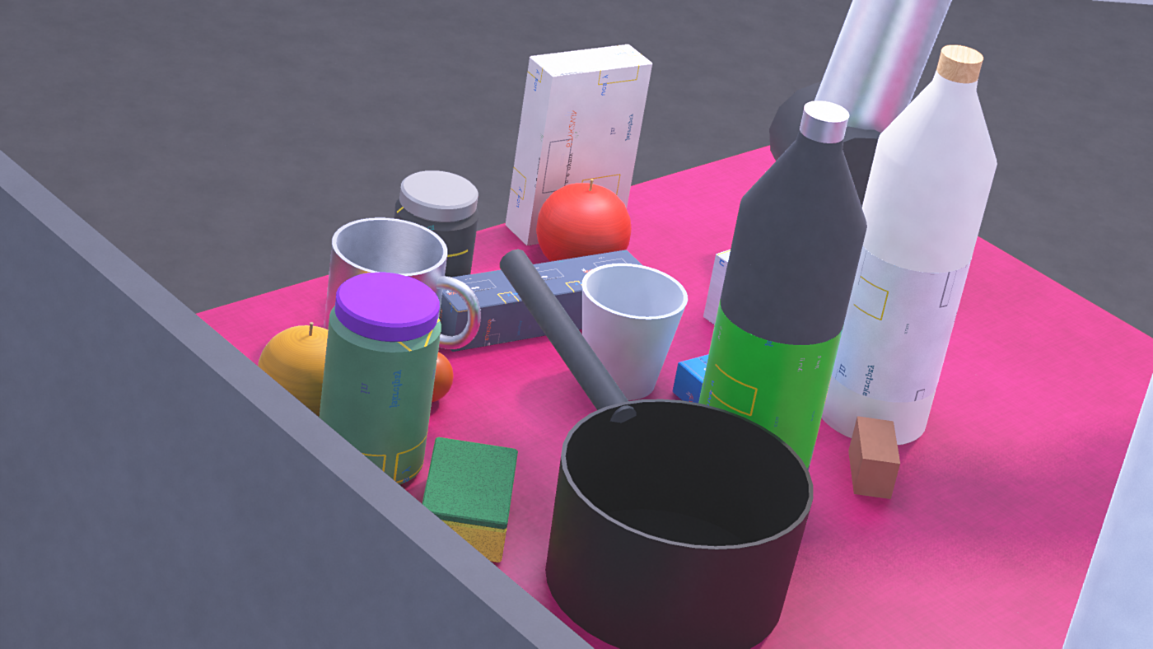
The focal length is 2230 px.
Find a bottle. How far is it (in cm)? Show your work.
Position in the image: (789, 286)
Edges: (754, 421), (830, 103)
Size in pixels = sqrt((830 - 754)**2 + (421 - 103)**2) = 327 px
Actual size ~ 23.0 cm
Depth = focal length * actual size / size in pixels = 2230 * 23.0 / 327 = 156.9 cm
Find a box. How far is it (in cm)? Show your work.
Position in the image: (576, 128)
Edges: (518, 136), (636, 153)
Size in pixels = sqrt((636 - 518)**2 + (153 - 136)**2) = 119 px
Actual size ~ 10.7 cm
Depth = focal length * actual size / size in pixels = 2230 * 10.7 / 119 = 200.5 cm
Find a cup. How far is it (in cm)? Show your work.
Position in the image: (631, 322)
Edges: (582, 311), (669, 345)
Size in pixels = sqrt((669 - 582)**2 + (345 - 311)**2) = 93 px
Actual size ~ 7.2 cm
Depth = focal length * actual size / size in pixels = 2230 * 7.2 / 93 = 172.6 cm
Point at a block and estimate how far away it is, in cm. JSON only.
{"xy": [874, 457], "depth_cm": 164.2}
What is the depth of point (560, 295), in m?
1.77
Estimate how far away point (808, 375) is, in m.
1.54
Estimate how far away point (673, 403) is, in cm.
155.0
